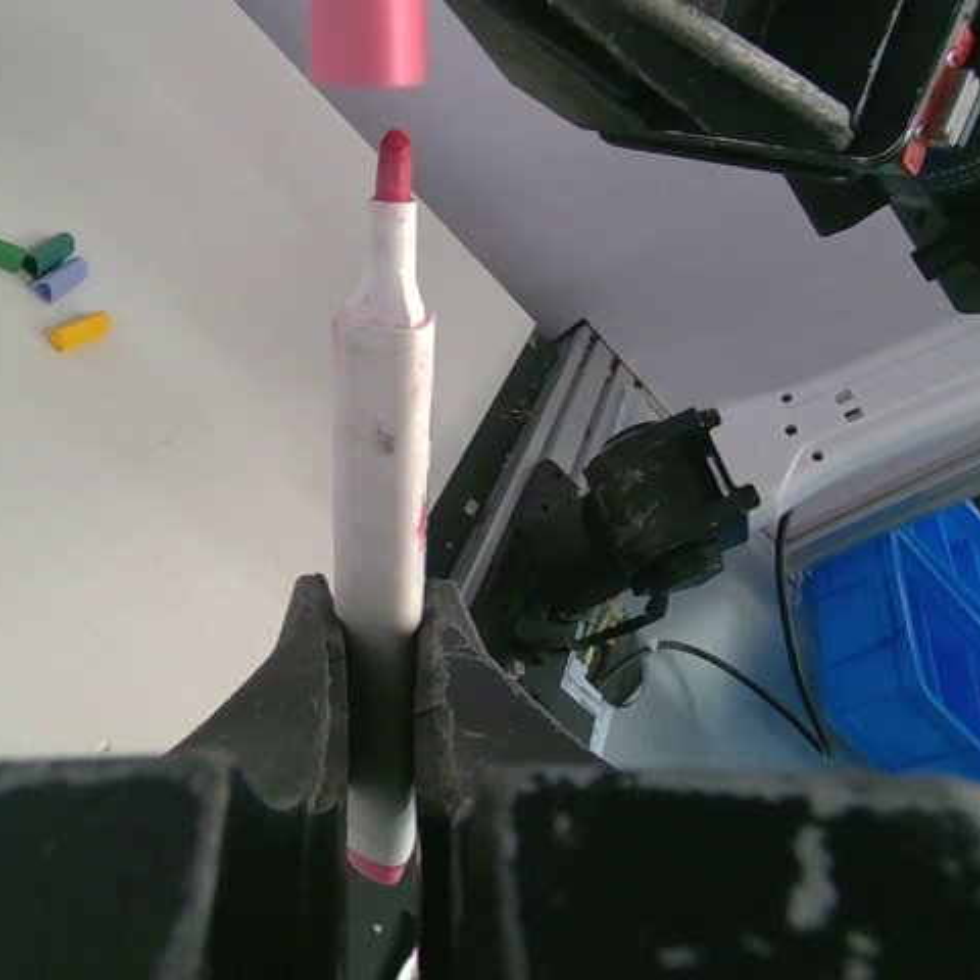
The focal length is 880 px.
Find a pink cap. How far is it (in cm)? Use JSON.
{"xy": [366, 62], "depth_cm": 8.9}
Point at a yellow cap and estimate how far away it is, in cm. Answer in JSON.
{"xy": [72, 335], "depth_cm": 41.8}
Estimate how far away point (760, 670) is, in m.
0.709
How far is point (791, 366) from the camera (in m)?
0.753
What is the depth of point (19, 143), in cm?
46.0
